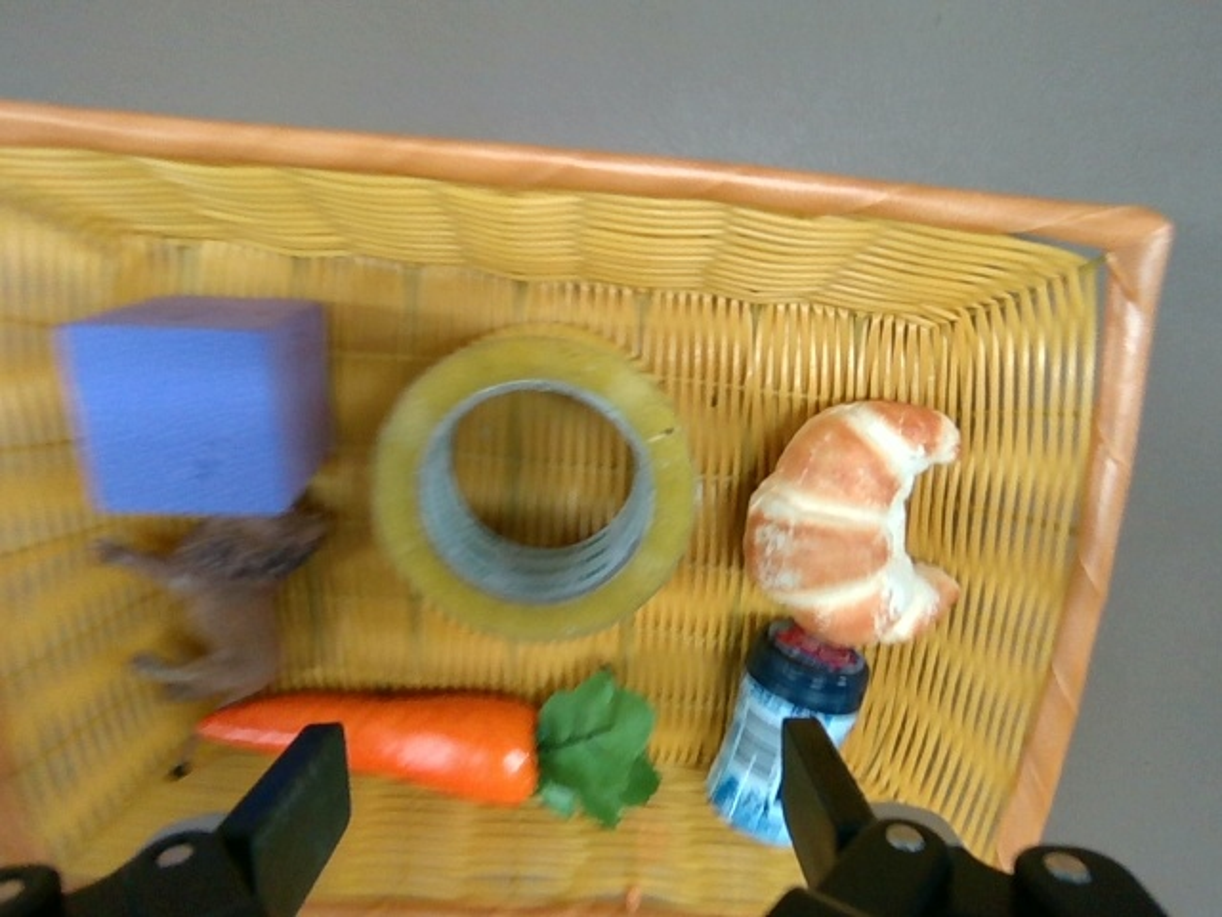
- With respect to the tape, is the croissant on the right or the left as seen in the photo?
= right
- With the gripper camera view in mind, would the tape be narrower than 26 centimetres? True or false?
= true
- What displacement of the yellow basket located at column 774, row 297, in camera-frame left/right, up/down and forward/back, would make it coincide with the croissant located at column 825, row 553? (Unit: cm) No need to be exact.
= 2 to the right, 9 down, 1 back
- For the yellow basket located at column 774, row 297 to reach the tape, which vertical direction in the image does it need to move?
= down
